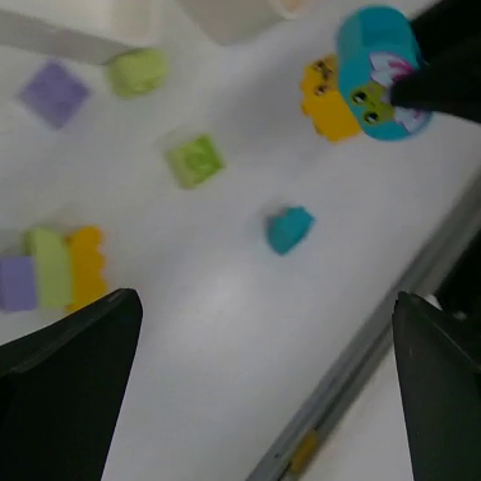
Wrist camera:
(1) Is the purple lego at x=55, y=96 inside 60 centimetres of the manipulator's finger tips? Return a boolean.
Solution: true
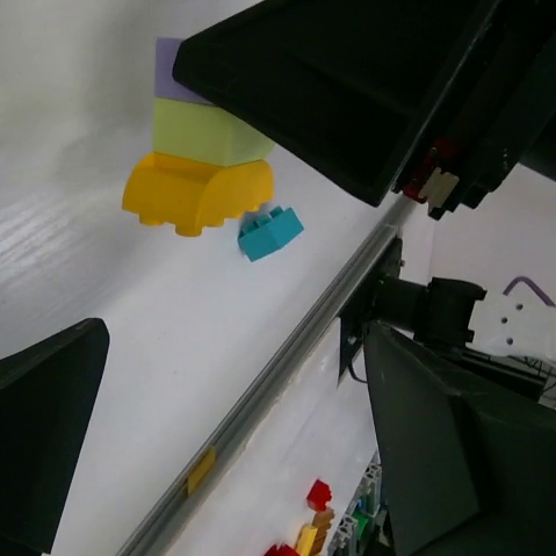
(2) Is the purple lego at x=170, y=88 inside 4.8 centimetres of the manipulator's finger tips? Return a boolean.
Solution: false
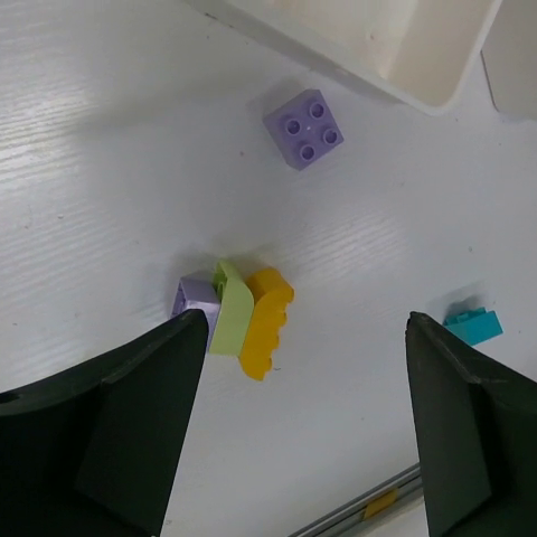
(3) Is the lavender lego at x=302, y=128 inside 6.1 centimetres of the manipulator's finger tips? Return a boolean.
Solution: false
